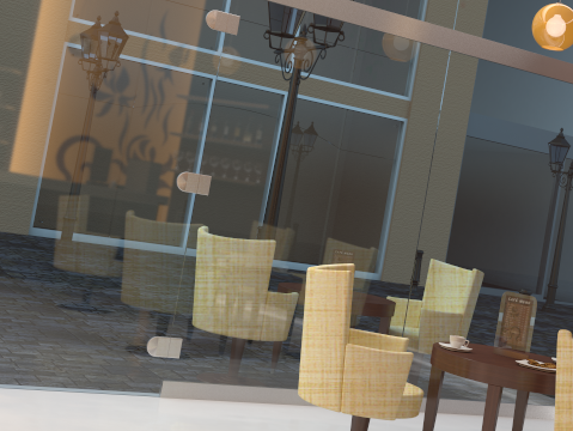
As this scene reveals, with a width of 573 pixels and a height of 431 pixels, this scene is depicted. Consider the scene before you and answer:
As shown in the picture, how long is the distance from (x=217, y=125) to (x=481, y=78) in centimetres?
200

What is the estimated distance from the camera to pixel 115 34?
625 centimetres

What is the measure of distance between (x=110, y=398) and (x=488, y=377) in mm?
2349

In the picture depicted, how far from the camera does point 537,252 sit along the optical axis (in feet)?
25.2

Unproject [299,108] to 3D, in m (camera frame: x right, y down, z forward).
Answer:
(0.09, -0.68, 6.78)

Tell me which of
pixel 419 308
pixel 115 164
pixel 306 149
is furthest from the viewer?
pixel 419 308

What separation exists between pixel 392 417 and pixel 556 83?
3.54 m

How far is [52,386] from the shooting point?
6287 mm

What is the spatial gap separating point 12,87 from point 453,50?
2.95 meters

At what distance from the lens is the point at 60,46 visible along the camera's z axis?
6125 millimetres

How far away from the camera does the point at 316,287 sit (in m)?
5.19

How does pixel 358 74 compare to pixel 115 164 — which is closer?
pixel 115 164

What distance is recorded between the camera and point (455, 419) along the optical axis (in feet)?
23.9

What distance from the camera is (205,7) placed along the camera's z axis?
21.2ft

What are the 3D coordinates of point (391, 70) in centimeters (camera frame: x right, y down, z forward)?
(70, -97, 704)

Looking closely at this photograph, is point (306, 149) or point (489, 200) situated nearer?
point (306, 149)

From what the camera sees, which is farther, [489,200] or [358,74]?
[489,200]

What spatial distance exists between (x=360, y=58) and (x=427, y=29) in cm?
56

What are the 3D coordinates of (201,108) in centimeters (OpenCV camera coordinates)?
(-51, -65, 651)

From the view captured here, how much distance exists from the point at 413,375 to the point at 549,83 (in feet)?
7.67

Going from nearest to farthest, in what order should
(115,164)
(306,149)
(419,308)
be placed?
(115,164) < (306,149) < (419,308)

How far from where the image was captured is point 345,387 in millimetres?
5069

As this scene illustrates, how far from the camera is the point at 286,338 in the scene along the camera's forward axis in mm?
6890
